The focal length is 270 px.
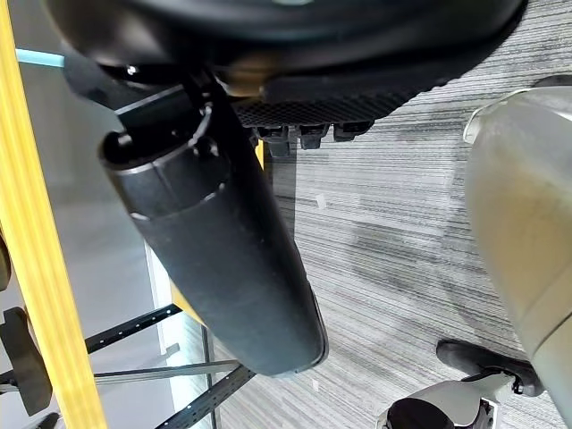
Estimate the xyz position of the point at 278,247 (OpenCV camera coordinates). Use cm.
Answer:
(-0.2, 0.6, 6.6)

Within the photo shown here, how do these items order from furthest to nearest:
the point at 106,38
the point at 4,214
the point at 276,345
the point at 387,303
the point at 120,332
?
1. the point at 120,332
2. the point at 387,303
3. the point at 4,214
4. the point at 276,345
5. the point at 106,38

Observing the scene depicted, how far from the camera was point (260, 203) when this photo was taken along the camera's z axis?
6.1cm

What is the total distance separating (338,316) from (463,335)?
308mm

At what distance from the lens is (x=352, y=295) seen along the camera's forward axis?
739mm

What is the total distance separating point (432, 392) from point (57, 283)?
51.1cm

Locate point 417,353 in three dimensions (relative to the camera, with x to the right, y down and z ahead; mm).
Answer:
(313, 314, 644)

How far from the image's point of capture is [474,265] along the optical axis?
54.0cm

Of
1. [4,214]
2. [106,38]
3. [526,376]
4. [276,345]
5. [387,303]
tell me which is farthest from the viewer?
[387,303]

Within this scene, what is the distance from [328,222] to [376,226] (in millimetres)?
139

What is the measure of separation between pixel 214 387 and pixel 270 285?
0.829 metres

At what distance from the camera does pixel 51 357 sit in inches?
9.43

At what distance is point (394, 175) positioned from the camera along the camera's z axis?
61.3 cm

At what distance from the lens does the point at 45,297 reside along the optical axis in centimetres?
22.9

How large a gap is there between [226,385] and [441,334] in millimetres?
572

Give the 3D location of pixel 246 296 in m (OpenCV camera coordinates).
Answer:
(-0.010, 0.018, 0.066)

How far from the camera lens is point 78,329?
0.816 feet

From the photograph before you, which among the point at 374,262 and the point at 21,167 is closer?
the point at 21,167

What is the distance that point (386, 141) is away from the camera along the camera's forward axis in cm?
61.2

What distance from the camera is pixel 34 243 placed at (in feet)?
0.714

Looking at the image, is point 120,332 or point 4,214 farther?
point 120,332

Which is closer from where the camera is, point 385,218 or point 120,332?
point 385,218

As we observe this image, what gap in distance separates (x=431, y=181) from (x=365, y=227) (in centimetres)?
18.4
